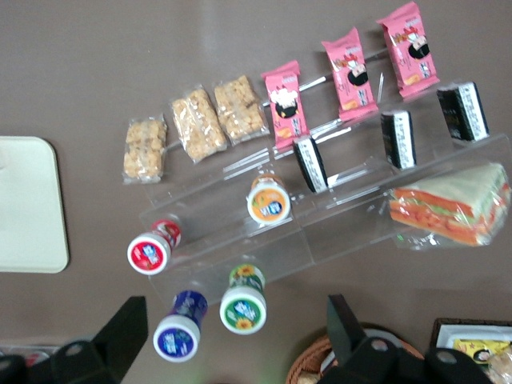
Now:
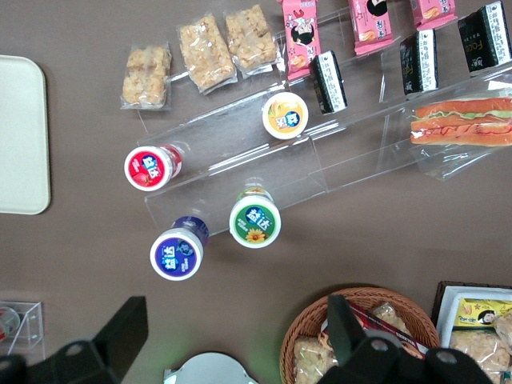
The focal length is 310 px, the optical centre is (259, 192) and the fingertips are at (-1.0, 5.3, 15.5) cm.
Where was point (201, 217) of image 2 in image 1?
[199, 289]
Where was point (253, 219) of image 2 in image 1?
[240, 311]
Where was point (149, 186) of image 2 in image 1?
[150, 269]
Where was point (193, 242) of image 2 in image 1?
[189, 329]
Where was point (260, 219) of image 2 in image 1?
[247, 311]
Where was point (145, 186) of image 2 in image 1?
[147, 269]
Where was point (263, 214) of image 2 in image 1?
[249, 306]
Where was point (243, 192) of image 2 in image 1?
[235, 270]
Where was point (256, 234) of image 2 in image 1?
[244, 322]
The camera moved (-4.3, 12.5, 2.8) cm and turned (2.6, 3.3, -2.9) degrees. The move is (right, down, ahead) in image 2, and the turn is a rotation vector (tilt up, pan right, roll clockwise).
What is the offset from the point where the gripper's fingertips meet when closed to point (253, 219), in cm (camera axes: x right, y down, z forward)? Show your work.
Match in image 1: (240, 311)
Lens distortion: small
Corrected for the turn = (240, 311) rotated by (-2.6, -3.3, 2.9) degrees = (215, 327)
Disparity in y = 327 - 219 = 108 px
Pixels from centre = 327 - 192 = 135 px
Depth = (focal length * move down - pixels from centre * move ahead) / disparity = (310 * 12.5 - 135 * 2.8) / 108 = (3875 - 378) / 108 = 3497 / 108 = 32.4 cm
Right of the camera = (x - centre x) * depth / focal length = (253 - 259) * 32.4 / 310 = -0.6 cm
Down from the camera = (y - centre y) * depth / focal length = (219 - 192) * 32.4 / 310 = 2.8 cm
From the fingertips = (right, down, depth) - fingertips = (-0.6, 2.8, 32.4) - (-1.0, 5.3, 15.5) = (0.4, -2.5, 16.9) cm
Between the fingers? no
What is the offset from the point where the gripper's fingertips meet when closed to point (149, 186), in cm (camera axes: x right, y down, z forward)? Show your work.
Match in image 1: (150, 269)
Lens distortion: small
Corrected for the turn = (150, 269) rotated by (-2.6, -3.3, 2.9) degrees = (124, 280)
Disparity in y = 280 - 186 = 94 px
Pixels from centre = 280 - 192 = 88 px
Depth = (focal length * move down - pixels from centre * move ahead) / disparity = (310 * 12.5 - 88 * 2.8) / 94 = (3875 - 246.4) / 94 = 3628.6 / 94 = 38.6 cm
Right of the camera = (x - centre x) * depth / focal length = (149 - 259) * 38.6 / 310 = -13.7 cm
Down from the camera = (y - centre y) * depth / focal length = (186 - 192) * 38.6 / 310 = -0.7 cm
From the fingertips = (right, down, depth) - fingertips = (-13.7, -0.7, 38.6) - (-1.0, 5.3, 15.5) = (-12.7, -6.0, 23.1) cm
Between the fingers? no
